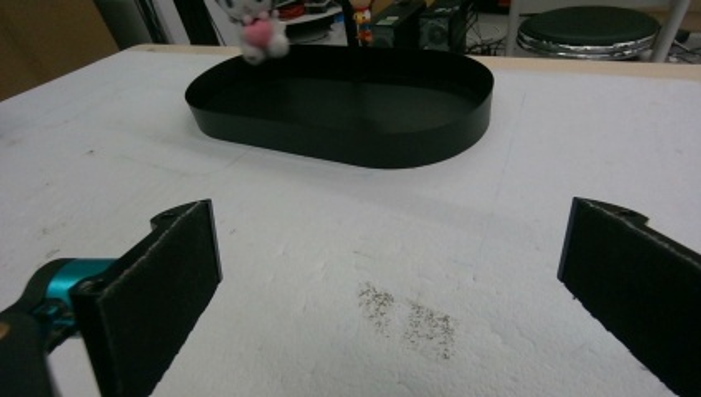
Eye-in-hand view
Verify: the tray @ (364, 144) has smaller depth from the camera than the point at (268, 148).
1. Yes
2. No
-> 1
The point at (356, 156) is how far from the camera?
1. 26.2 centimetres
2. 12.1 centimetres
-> 1
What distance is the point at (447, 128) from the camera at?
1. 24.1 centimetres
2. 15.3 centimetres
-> 1
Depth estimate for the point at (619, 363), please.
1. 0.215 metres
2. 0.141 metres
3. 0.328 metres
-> 2
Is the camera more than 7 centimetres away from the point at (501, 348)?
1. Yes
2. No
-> 1
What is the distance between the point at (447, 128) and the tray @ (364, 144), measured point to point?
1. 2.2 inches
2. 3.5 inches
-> 1
